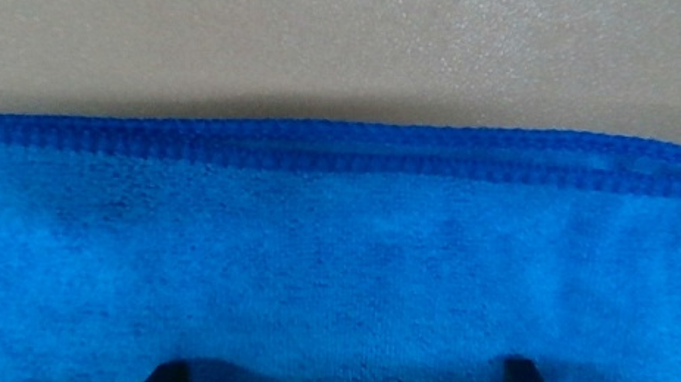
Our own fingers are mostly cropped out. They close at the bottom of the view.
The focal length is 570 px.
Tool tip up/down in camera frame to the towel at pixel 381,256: up
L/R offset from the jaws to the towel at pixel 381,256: 1.0 cm right
